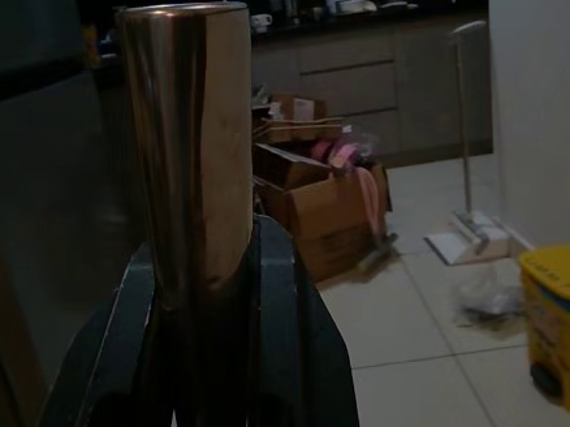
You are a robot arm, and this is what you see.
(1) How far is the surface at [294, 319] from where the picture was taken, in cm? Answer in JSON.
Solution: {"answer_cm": 7.1}
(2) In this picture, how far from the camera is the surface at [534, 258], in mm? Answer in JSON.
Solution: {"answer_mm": 1022}
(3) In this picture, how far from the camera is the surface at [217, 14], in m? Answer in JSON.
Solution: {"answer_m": 0.061}
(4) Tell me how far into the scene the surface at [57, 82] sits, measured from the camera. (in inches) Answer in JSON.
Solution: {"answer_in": 32.8}
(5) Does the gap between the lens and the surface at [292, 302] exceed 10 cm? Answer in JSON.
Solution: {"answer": false}
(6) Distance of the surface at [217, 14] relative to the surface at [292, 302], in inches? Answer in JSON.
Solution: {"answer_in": 1.5}
